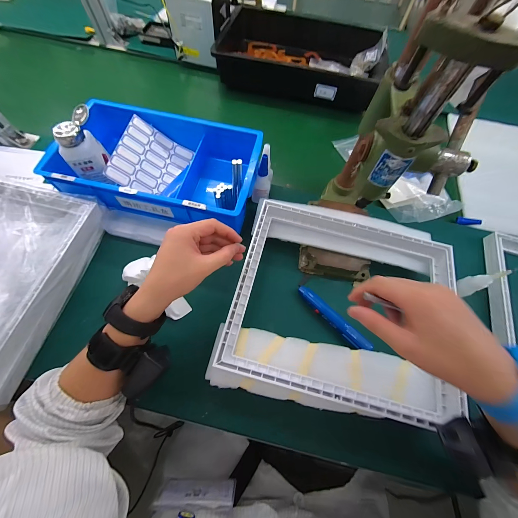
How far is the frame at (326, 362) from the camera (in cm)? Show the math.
Endpoints: (211, 353), (468, 410)
Actual size ≈ 40.3 cm
Apparent size = √((468 − 211)² + (410 − 353)²) = 263 px
Focal length ≈ 240 px
Depth = focal length × actual size ÷ apparent size = 240 × 40.3 ÷ 263 = 36.8 cm
